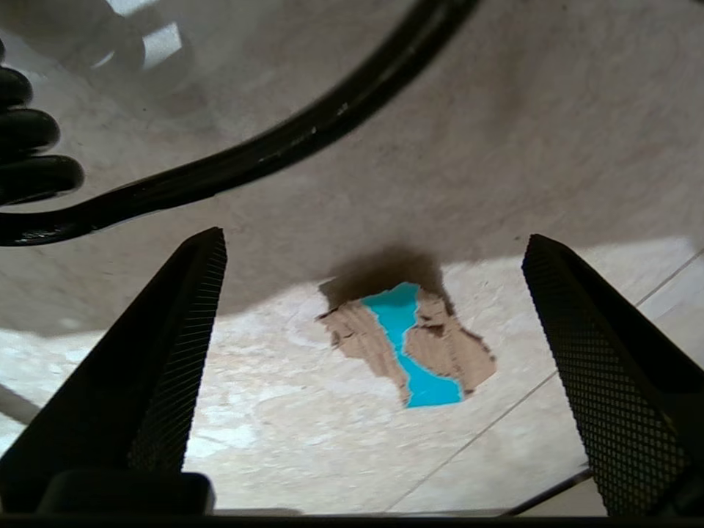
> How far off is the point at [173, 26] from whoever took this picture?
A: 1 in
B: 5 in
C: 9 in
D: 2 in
B: 5 in
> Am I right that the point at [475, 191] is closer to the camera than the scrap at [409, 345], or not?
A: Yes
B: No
A: Yes
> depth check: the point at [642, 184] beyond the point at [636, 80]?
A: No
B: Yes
B: Yes
